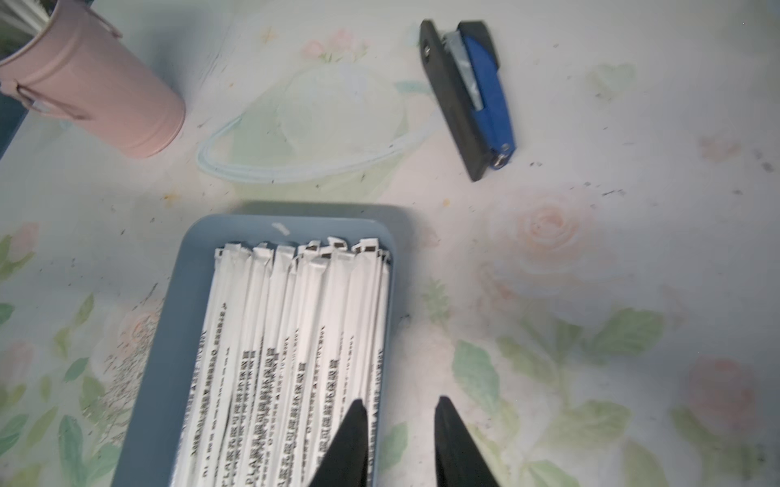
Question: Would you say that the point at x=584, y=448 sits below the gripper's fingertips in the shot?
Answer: Yes.

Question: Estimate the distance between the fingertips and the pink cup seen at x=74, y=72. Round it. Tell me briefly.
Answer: Something like 0.37 m.

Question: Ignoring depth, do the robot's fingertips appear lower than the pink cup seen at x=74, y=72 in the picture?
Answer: Yes.

